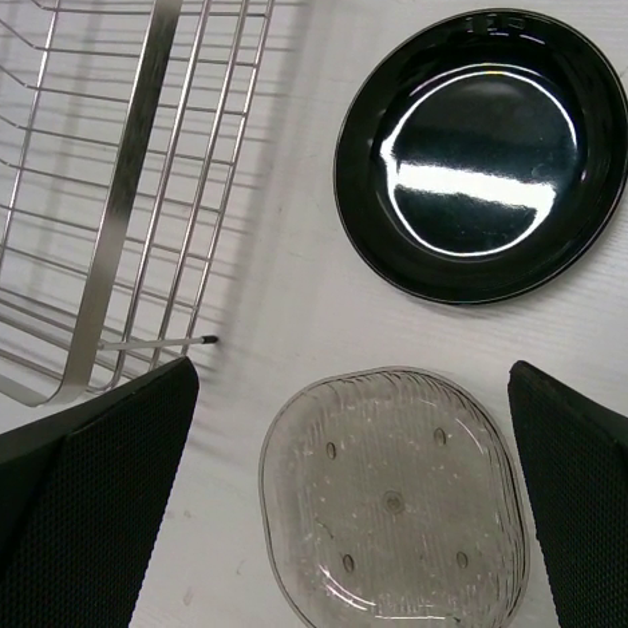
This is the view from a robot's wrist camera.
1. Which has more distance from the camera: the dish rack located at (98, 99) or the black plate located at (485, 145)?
The dish rack is deeper.
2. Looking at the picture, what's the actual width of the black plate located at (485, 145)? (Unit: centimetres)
Around 14.8 centimetres across.
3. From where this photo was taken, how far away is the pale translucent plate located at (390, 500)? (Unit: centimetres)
That's 28.7 centimetres.
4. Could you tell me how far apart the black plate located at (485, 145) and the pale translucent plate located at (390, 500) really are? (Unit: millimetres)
About 195 millimetres, straight-line.
